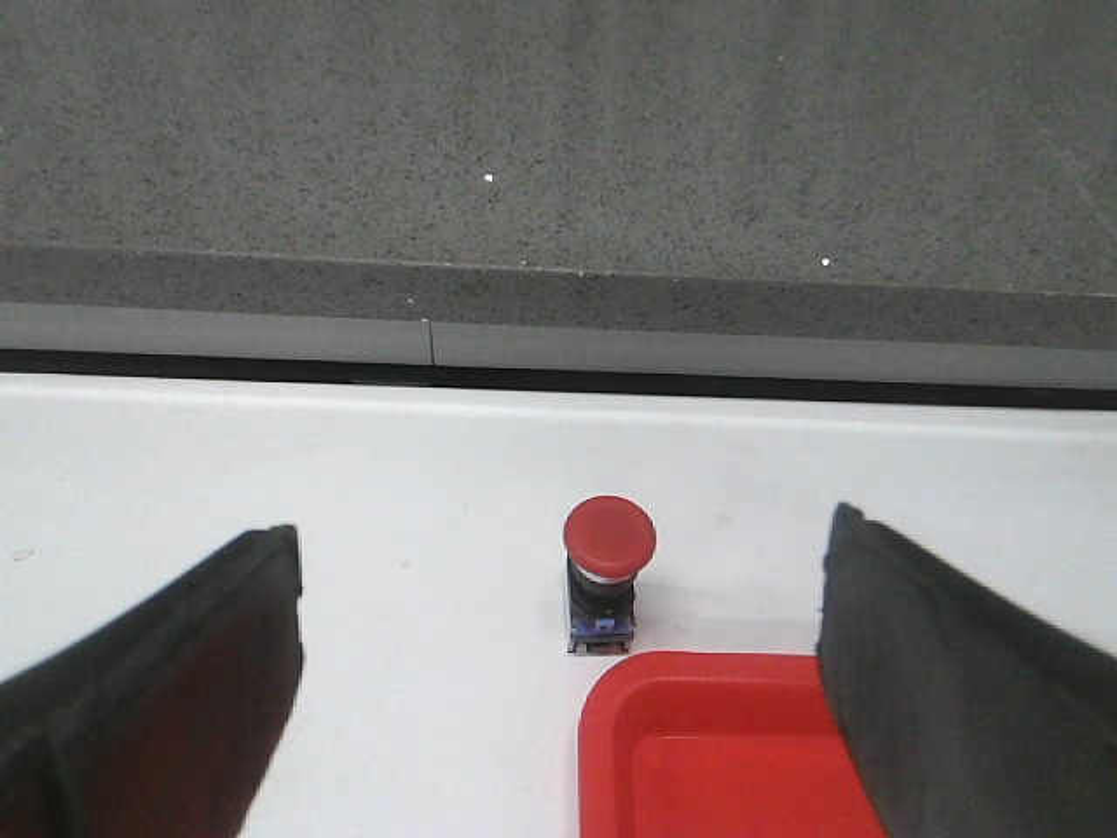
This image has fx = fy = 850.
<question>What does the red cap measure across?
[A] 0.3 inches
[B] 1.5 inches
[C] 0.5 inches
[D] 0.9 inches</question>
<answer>B</answer>
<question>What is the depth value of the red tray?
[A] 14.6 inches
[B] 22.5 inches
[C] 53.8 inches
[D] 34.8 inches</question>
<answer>A</answer>
